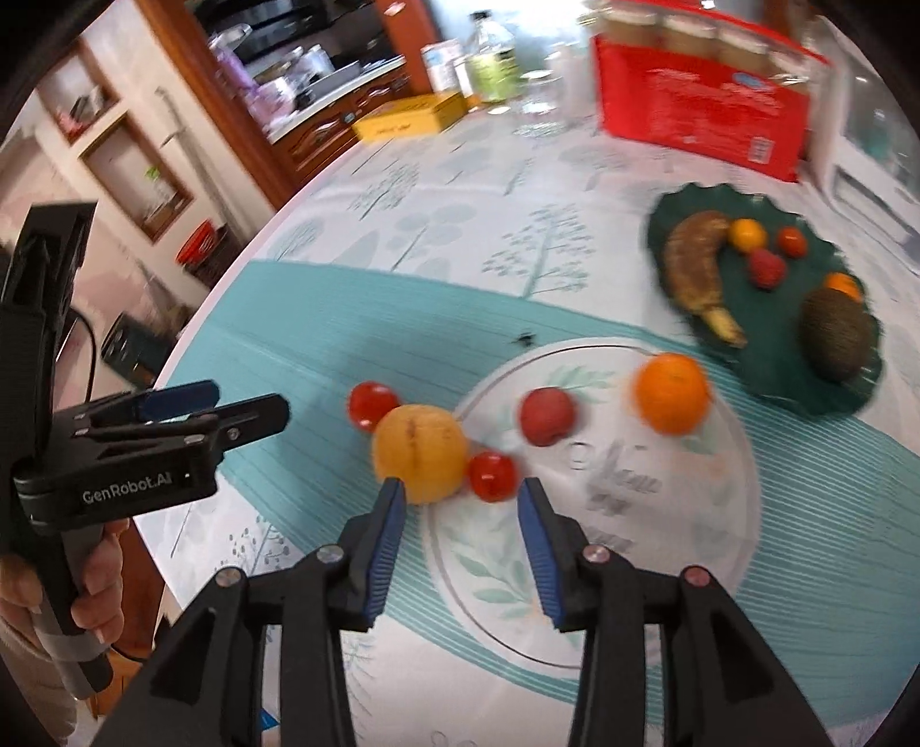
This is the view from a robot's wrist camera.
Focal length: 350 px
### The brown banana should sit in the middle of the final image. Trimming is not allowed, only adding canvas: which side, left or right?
right

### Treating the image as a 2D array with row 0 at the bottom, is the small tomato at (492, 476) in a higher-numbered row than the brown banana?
no

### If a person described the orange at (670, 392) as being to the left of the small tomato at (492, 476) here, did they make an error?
yes

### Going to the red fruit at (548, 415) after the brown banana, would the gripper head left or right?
left

